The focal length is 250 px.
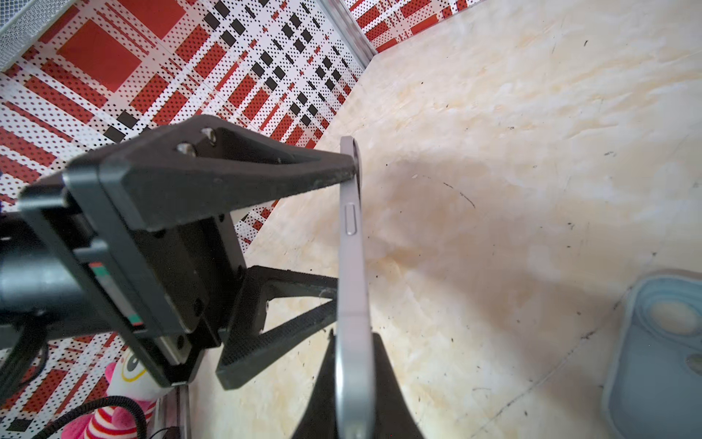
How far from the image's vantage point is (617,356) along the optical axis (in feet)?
0.391

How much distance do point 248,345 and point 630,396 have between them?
0.179 metres

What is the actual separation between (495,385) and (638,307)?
0.080 meters

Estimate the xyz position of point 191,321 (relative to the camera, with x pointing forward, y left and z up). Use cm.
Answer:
(10.2, 6.8, -4.2)

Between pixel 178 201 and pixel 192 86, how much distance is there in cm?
50.5

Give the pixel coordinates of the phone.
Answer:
(351,266)

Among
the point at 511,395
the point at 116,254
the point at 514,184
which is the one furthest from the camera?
the point at 514,184

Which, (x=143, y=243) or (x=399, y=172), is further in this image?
(x=399, y=172)

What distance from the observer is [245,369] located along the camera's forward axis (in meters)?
0.122

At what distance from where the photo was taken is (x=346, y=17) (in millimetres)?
583

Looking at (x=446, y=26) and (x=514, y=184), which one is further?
(x=446, y=26)

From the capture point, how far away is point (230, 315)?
0.140 m

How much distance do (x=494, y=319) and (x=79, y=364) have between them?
0.659 m

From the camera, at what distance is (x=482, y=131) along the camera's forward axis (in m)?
0.247

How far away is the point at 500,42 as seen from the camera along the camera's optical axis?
0.986 feet

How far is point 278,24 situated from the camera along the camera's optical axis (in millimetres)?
527

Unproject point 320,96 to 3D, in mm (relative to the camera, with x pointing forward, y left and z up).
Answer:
(609, 87, 273)

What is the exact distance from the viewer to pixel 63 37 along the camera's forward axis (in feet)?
1.173
